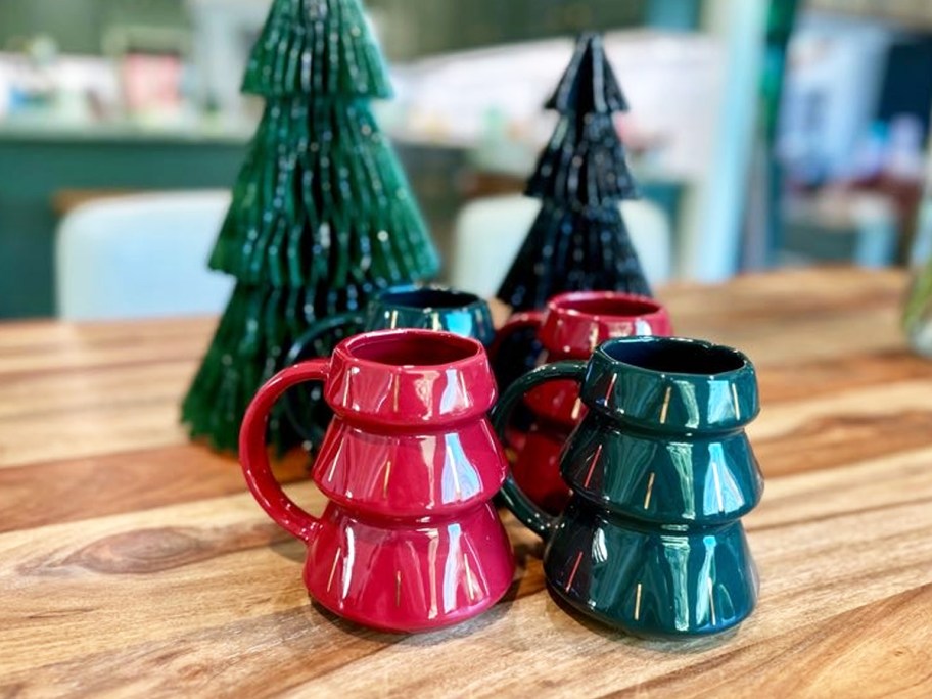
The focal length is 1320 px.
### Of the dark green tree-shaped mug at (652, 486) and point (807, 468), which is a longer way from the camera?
point (807, 468)

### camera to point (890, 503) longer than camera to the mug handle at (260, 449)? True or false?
true

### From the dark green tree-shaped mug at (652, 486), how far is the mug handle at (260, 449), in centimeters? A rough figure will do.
about 17 centimeters

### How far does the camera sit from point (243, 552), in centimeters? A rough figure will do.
about 60 centimeters

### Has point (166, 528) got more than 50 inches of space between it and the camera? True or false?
false

